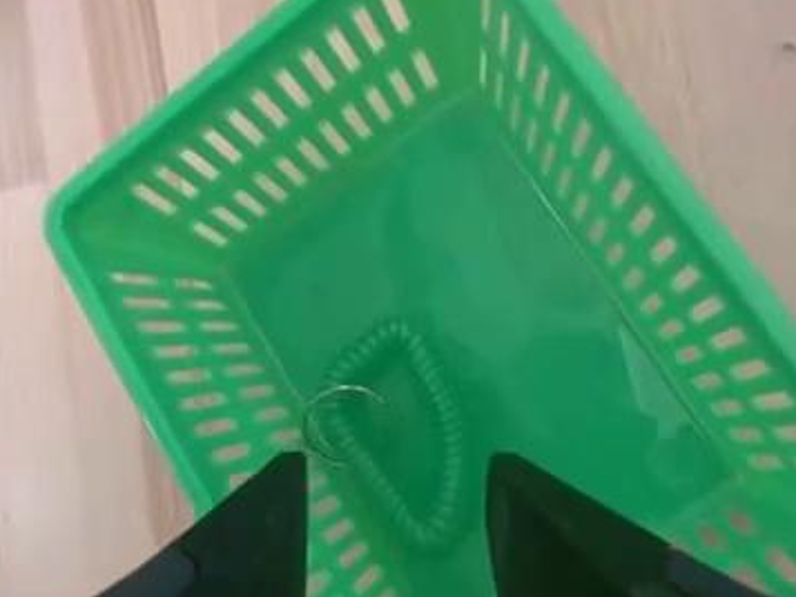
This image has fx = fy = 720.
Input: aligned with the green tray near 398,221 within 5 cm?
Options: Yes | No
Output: Yes
